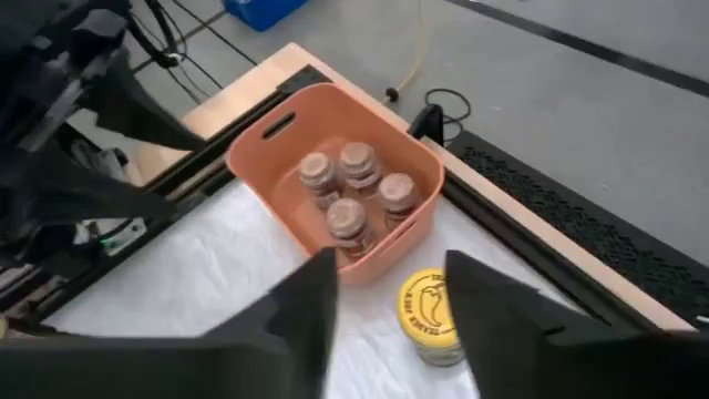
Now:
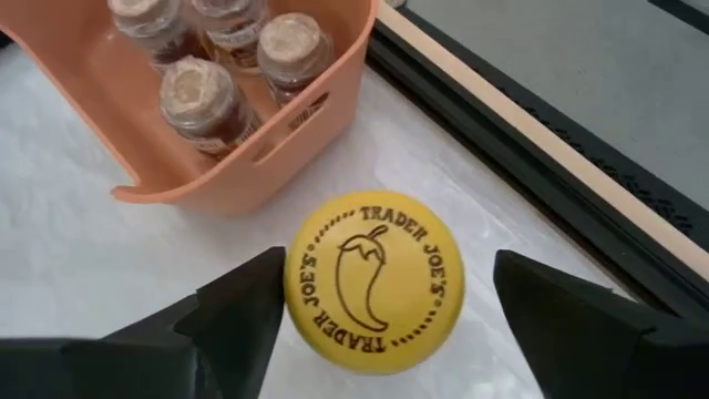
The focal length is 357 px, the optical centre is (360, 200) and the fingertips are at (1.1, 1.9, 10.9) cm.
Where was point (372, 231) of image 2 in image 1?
[436, 284]
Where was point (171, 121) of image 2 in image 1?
[330, 230]
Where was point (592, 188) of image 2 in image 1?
[581, 268]
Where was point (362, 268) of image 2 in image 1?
[431, 301]
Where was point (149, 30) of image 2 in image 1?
[318, 182]
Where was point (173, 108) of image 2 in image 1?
[333, 224]
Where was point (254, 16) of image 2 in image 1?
[374, 170]
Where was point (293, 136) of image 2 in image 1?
[398, 241]
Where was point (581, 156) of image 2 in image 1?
[579, 246]
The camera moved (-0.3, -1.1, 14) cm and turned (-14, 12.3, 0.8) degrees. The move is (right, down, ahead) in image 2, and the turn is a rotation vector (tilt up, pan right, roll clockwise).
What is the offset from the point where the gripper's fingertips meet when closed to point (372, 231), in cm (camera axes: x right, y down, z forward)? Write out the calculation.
Same point in image 1: (436, 284)
Lens distortion: small, but there's too little parallax to triangulate reliably
Depth ≈ 9.4 cm
Right of the camera = (x - centre x) × depth / focal length = (372 - 360) × 9.4 / 357 = 0.3 cm
Down from the camera = (y - centre y) × depth / focal length = (231 - 200) × 9.4 / 357 = 0.8 cm
From the fingertips = (right, down, depth) - fingertips = (0.3, 0.8, 9.4) - (1.1, 1.9, 10.9) = (-0.8, -1.1, -1.5) cm
Would the fingertips close on that exact spot? maybe
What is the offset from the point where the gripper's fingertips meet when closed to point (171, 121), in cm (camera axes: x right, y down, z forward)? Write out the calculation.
Same point in image 1: (330, 230)
Lens distortion: small
Corrected for the turn = (330, 230) rotated by (14, -12.3, -0.8) degrees = (249, 142)
Disparity in x = 249 - 171 = 78 px
Pixels from centre = 249 - 360 = -111 px
Depth = (focal length × move right - pixels from centre × move ahead) / disparity = (357 × (-0.3) - (-111) × 14) / 78 = (-107.1 - (-1554)) / 78 = 1446.9 / 78 = 18.6 cm
Right of the camera = (x - centre x) × depth / focal length = (171 - 360) × 18.6 / 357 = -9.8 cm
Down from the camera = (y - centre y) × depth / focal length = (121 - 200) × 18.6 / 357 = -4.1 cm
From the fingertips = (right, down, depth) - fingertips = (-9.8, -4.1, 18.6) - (1.1, 1.9, 10.9) = (-10.9, -6.0, 7.7) cm
Would the fingertips close on that exact spot? no
